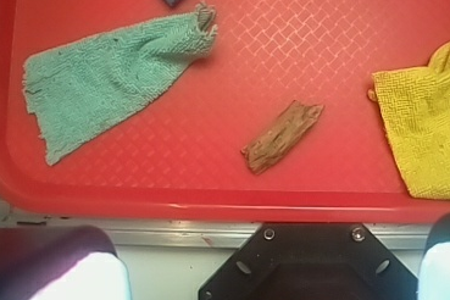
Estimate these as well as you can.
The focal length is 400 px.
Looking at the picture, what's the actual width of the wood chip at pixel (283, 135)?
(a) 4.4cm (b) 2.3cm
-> b
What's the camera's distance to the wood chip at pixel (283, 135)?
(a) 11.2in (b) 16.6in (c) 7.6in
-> a
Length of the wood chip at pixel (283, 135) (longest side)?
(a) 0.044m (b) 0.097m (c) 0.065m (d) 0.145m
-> c
